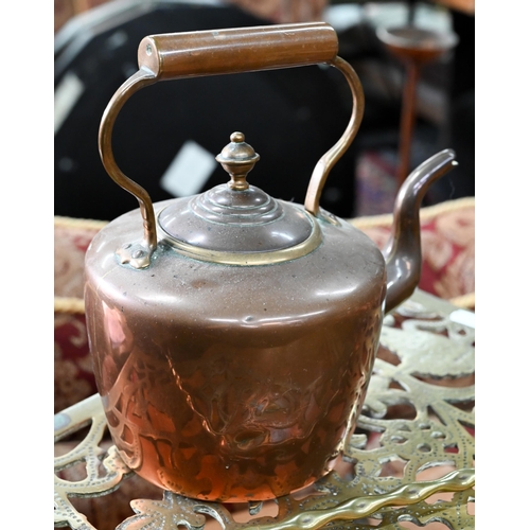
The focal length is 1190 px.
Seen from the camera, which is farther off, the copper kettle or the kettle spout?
the kettle spout

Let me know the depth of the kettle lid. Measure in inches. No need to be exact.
28 in

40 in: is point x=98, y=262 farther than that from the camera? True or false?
false

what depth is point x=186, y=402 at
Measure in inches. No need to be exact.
27 in

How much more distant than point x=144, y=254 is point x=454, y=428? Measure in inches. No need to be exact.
5 in

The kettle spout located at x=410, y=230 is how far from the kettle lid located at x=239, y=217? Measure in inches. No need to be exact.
6 in

